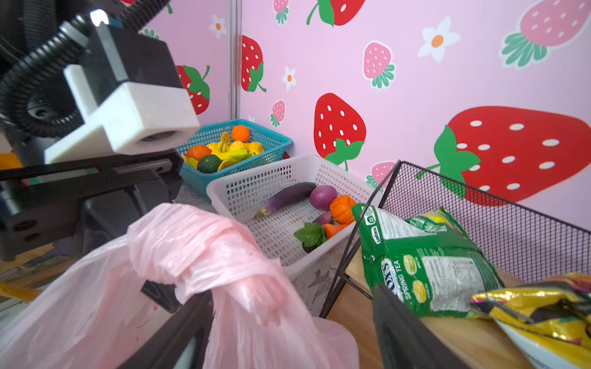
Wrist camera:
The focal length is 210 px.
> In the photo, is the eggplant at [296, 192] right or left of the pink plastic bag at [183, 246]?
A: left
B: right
B
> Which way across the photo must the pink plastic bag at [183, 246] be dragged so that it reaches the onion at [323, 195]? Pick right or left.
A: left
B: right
B
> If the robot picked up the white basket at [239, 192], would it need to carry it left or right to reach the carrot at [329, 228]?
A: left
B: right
B
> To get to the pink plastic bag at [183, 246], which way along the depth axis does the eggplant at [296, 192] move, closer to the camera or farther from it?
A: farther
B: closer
B
